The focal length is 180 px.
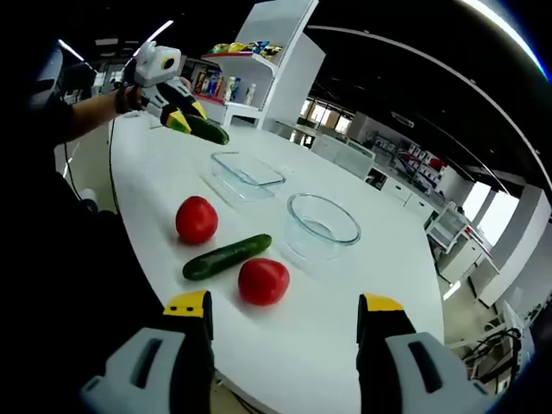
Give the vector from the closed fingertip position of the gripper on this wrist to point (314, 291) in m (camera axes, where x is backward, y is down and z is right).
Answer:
(-0.149, 0.083, 0.032)

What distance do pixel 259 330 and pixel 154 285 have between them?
151mm

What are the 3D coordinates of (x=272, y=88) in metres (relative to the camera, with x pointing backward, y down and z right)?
(-1.153, -0.897, -0.121)

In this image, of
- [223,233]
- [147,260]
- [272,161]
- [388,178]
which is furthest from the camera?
[388,178]

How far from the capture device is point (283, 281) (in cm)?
21.3

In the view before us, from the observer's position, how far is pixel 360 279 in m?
0.34

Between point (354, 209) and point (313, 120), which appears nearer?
point (354, 209)

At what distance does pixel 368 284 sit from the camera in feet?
1.08

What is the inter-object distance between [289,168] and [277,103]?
256.5cm

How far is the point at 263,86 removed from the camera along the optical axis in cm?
114.1

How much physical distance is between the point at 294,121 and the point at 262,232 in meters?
3.53

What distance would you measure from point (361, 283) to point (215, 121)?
4.024ft

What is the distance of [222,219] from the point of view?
34.2 cm

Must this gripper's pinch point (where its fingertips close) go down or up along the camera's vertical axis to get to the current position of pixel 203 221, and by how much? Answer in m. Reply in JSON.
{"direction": "up", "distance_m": 0.035}

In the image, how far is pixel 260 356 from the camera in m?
0.16

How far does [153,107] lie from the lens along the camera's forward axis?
0.20 metres

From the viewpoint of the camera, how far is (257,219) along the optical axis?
385 millimetres

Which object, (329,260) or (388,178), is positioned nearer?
(329,260)

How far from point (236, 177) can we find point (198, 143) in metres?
0.41

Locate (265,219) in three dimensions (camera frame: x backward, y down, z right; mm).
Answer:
(-396, 26, -50)

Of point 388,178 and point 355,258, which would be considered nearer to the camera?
point 355,258

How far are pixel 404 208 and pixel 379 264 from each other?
2.529 feet

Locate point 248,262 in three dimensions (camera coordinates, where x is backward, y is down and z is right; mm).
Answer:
(-225, 72, -51)

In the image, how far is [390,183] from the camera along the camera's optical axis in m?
2.09

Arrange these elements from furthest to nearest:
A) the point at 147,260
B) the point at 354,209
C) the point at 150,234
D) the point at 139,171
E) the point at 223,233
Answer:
the point at 354,209, the point at 139,171, the point at 223,233, the point at 150,234, the point at 147,260

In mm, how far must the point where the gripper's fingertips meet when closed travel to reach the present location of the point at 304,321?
143

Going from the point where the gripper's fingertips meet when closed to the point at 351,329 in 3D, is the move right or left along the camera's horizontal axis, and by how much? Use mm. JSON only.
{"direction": "right", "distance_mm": 89}
